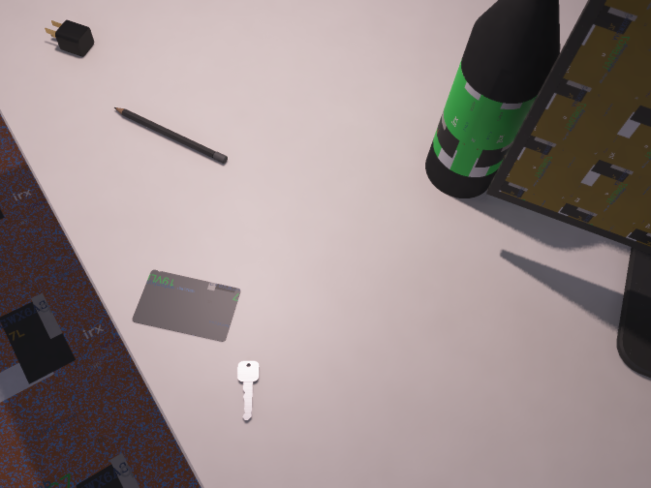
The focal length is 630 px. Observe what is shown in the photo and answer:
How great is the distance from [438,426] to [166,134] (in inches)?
15.81

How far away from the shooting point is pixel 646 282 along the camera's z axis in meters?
0.62

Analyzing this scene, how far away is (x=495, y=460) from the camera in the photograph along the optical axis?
1.748 feet

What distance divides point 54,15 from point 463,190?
51.3 cm

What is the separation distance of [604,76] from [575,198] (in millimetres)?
137

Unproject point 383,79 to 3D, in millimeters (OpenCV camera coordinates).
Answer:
(68, -194, 737)

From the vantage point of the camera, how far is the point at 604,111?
0.45 meters

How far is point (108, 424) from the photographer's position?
3.913 ft

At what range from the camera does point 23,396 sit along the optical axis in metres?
1.21

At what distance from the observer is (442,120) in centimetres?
61.0

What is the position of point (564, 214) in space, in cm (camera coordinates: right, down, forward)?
(21.7, -2.7, 55.7)

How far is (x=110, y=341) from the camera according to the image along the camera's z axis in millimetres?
1270

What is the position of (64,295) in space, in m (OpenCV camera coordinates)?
(-0.532, 0.106, 1.310)

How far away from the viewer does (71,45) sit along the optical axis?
0.70 metres

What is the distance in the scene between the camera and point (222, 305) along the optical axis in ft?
1.92
